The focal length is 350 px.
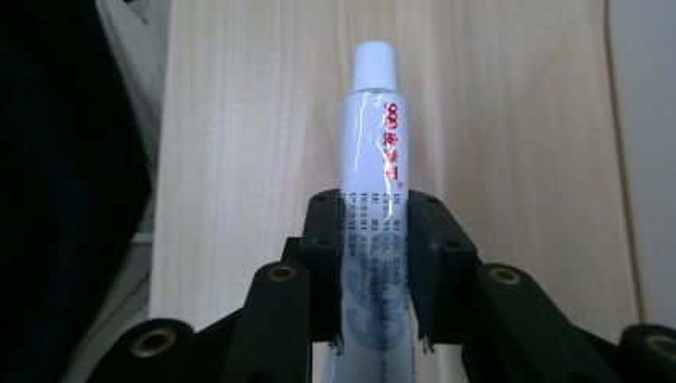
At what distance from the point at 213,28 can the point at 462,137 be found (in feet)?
0.409

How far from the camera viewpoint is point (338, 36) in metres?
0.159

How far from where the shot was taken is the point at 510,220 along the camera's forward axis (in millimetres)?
139

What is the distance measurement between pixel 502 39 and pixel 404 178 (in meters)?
0.106

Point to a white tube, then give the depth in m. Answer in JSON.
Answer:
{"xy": [375, 169], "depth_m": 0.087}

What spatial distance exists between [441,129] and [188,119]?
0.366 ft

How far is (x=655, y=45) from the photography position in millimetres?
147

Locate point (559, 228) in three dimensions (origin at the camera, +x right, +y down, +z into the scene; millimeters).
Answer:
(88, 15, 137)

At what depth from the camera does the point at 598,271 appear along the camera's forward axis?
133 millimetres

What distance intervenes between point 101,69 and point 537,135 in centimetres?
27.4

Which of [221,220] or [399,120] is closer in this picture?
[399,120]

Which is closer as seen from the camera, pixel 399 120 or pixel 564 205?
pixel 399 120

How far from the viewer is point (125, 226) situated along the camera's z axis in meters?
0.231

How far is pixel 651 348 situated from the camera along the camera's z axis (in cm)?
5.2

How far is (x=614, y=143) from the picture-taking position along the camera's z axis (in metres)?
0.141

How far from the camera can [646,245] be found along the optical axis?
13.1cm

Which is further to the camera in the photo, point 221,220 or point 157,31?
point 157,31

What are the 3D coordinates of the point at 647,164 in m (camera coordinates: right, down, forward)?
(0.124, -0.011, 0.138)
